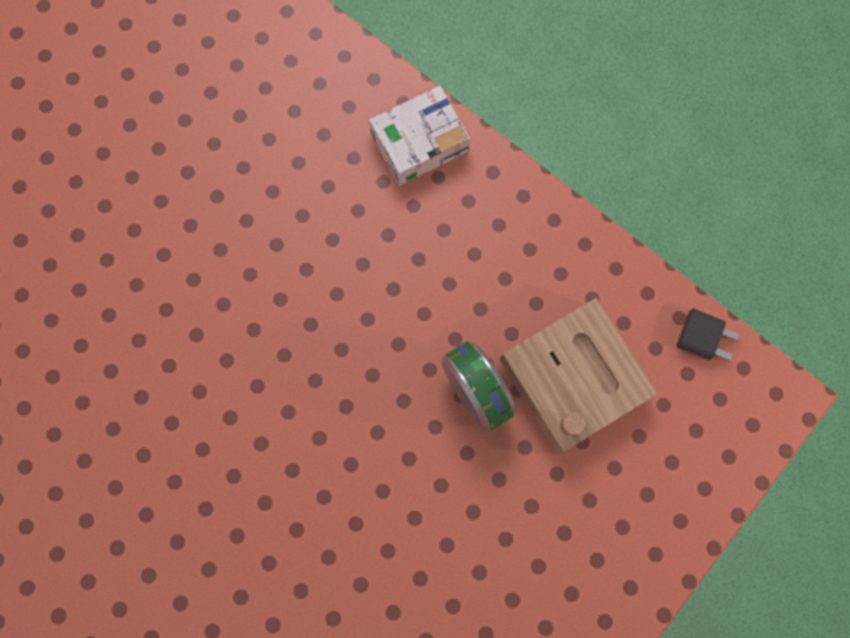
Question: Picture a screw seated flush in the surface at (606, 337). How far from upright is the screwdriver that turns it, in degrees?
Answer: 0

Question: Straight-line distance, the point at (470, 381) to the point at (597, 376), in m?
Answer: 0.140

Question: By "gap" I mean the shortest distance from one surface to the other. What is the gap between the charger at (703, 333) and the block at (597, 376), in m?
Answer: 0.051

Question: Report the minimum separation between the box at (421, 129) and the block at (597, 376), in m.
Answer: 0.204

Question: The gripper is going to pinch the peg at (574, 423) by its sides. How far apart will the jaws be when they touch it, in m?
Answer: 0.020

